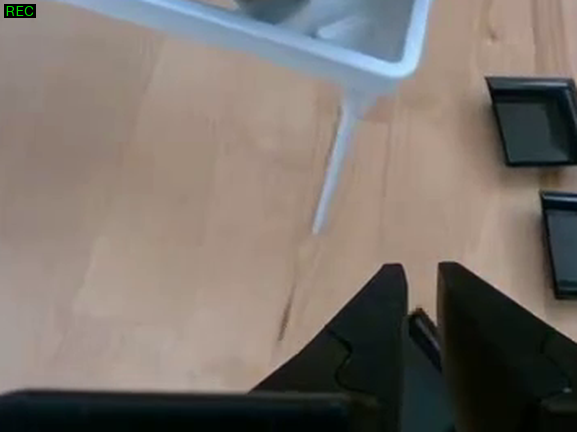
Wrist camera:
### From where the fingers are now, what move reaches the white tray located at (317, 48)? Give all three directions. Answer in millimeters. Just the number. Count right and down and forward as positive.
[-20, -45, +48]

